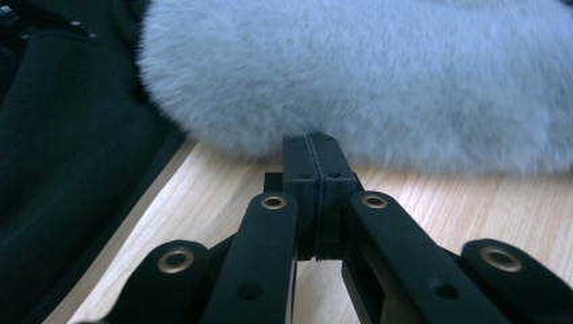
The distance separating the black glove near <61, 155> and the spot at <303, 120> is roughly three inches.
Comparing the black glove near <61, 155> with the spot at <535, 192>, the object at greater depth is the spot at <535, 192>.
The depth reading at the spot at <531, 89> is four inches.
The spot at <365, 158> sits four inches from the camera.
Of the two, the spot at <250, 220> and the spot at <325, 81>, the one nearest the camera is the spot at <250, 220>.
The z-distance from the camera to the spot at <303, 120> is four inches.
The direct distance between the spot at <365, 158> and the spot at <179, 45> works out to three inches.
